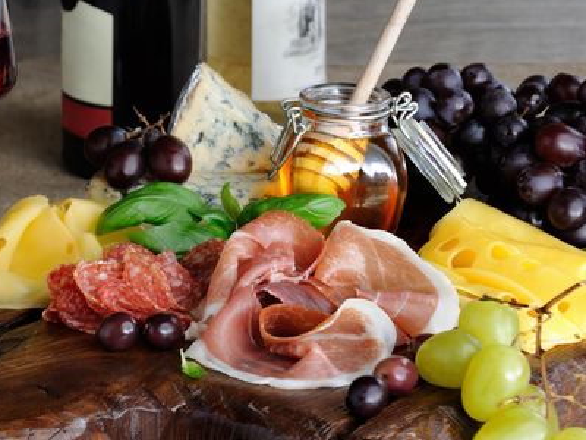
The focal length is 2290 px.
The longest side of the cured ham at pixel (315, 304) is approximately twelve centimetres.
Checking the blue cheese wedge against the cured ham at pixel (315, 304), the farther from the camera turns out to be the blue cheese wedge.
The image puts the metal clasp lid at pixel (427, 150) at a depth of one hundred sixteen centimetres.
